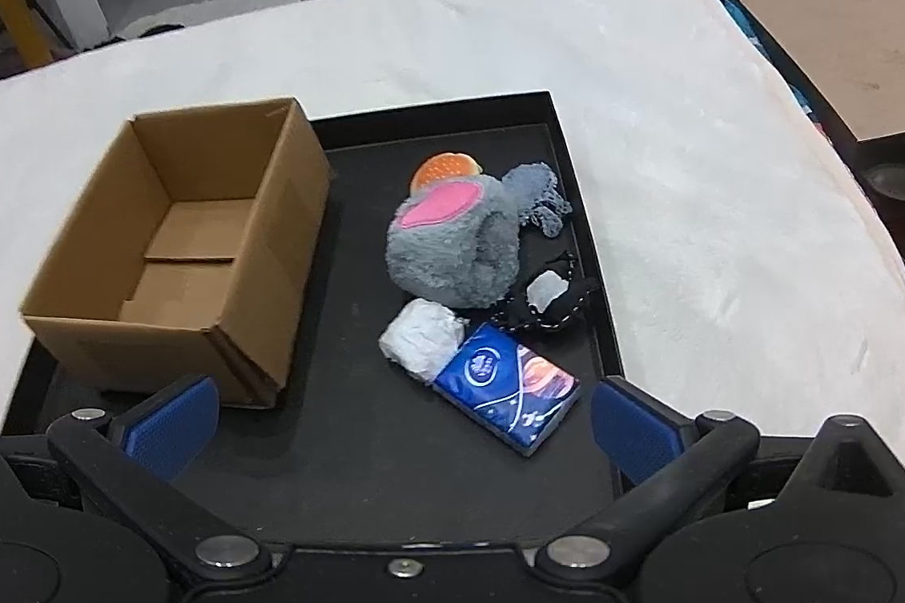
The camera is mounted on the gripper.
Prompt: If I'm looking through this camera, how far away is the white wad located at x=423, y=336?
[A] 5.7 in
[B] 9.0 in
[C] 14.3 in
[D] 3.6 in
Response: C

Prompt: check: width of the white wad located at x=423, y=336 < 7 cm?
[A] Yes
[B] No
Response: A

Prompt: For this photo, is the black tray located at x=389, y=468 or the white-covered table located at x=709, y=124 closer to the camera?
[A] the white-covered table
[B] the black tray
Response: B

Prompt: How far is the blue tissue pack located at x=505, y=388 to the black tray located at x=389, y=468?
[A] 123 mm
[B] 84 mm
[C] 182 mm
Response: B

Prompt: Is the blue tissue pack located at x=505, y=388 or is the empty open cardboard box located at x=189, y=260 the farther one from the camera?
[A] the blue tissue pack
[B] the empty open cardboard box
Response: B

